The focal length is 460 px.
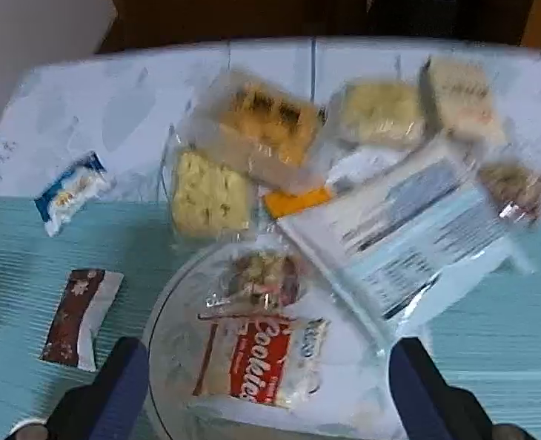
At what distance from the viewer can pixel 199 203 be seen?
33.3 centimetres

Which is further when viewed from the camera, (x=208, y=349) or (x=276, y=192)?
(x=276, y=192)

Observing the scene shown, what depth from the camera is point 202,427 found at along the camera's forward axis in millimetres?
275

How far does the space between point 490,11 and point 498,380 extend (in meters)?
0.873

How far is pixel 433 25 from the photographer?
97.8cm

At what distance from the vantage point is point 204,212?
332mm

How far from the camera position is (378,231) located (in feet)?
0.940

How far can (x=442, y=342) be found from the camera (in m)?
0.282

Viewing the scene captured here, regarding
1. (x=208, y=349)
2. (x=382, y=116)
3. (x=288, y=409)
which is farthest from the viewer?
(x=382, y=116)

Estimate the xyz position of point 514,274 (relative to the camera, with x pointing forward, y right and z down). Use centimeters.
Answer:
(29.6, 17.8, 3.9)

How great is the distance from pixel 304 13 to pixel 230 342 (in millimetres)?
1411

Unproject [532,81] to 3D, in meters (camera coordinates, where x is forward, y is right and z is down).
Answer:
(0.383, 0.261, -0.138)

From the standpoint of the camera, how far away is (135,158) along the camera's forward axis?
0.396 m

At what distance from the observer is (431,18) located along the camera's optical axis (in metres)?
0.958

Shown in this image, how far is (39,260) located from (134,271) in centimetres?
9.6

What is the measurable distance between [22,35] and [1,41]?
0.285ft

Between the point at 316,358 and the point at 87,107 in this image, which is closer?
the point at 316,358

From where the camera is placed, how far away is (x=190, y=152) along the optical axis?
35.6cm

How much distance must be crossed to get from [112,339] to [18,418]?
0.347ft

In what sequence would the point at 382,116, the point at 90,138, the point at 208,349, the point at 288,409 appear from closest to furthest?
the point at 288,409 < the point at 208,349 < the point at 382,116 < the point at 90,138

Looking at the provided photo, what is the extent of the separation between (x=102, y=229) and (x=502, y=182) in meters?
0.319

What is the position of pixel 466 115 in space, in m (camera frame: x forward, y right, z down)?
(0.328, 0.155, -0.083)

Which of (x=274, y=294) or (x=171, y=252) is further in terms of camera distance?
(x=171, y=252)
